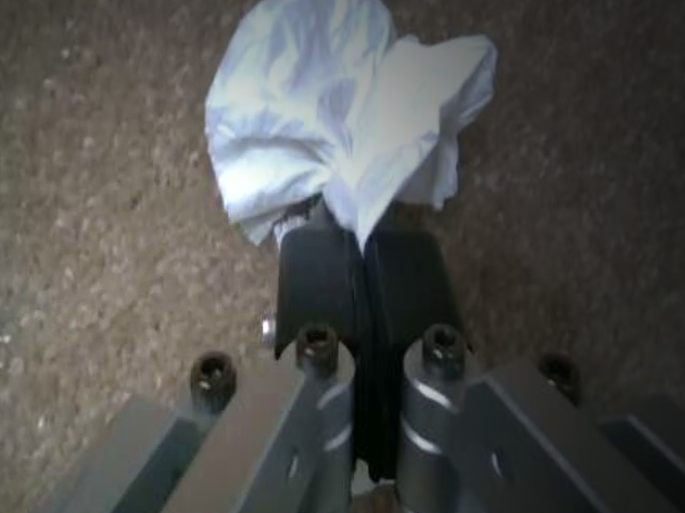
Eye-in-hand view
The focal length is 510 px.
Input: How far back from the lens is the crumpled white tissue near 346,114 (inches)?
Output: 4.7
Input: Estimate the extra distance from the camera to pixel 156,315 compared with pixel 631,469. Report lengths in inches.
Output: 1.8
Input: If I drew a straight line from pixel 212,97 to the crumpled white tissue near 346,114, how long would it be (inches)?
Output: 1.2
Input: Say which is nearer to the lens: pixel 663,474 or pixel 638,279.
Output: pixel 663,474
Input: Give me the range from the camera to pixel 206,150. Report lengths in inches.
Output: 4.7
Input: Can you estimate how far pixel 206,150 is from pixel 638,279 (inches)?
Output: 4.3
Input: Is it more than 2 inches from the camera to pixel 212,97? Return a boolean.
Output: true
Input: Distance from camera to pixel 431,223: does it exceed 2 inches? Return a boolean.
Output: true
